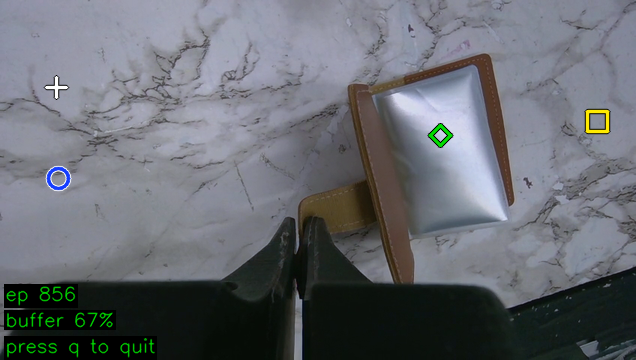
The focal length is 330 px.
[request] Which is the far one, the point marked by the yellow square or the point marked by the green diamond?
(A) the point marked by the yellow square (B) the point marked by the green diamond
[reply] A
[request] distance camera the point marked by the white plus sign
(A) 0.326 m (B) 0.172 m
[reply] B
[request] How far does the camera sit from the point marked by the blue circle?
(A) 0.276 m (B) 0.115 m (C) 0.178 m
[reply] C
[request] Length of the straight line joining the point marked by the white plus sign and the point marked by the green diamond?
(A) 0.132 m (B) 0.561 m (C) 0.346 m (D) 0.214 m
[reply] D
